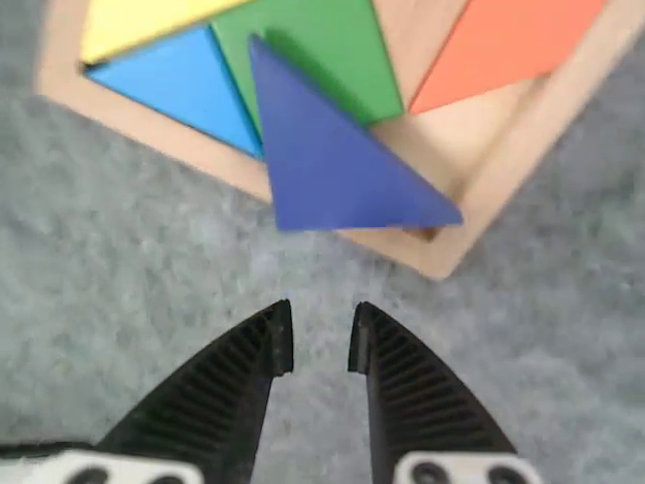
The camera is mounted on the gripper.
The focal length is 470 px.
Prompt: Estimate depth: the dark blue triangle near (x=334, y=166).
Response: Roughly 11.4 centimeters from the viewpoint.

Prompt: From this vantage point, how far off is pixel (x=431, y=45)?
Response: I'd say 11.0 centimeters.

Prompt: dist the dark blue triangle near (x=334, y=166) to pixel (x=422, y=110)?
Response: Somewhere around 2.6 centimeters.

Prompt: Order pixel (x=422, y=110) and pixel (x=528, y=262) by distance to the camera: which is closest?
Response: Pixel (x=422, y=110), I think.

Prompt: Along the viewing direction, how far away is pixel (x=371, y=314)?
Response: Somewhere near 12.2 centimeters.

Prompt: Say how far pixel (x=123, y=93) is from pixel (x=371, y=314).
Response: Close to 8.4 centimeters.

